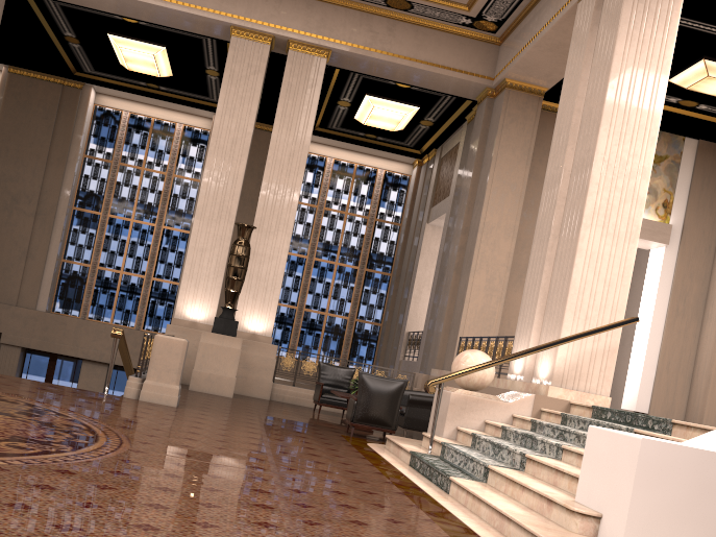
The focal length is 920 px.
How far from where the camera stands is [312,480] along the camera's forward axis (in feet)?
22.2

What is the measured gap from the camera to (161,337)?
10.8 m

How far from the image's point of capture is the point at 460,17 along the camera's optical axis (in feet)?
53.9

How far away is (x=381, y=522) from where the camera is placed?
546 cm

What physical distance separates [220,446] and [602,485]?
135 inches

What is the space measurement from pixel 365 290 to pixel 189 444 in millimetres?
16634

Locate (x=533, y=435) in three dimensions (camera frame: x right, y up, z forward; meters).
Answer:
(1.62, -1.55, 8.42)

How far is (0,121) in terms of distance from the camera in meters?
22.5

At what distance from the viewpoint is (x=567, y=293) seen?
10.4m

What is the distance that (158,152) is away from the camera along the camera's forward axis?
23588 millimetres

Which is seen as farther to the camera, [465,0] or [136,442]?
[465,0]

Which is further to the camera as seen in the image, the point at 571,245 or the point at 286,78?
the point at 286,78

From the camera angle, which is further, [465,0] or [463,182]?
[463,182]

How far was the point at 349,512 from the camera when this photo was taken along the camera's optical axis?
5.61 metres

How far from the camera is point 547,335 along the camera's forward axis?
10727 millimetres

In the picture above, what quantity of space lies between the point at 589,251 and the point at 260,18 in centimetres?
860

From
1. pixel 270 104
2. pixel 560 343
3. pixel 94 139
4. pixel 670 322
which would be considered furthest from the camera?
pixel 94 139

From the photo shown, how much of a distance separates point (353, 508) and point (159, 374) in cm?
551

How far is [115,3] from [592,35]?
8.96 m

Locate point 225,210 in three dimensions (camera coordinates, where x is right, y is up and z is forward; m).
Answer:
(-2.34, 1.02, 16.35)

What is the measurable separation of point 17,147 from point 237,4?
875 centimetres

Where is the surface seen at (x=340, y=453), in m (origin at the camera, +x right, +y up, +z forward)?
(-0.18, -1.86, 9.16)

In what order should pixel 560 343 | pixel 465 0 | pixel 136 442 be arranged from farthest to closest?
pixel 465 0, pixel 560 343, pixel 136 442
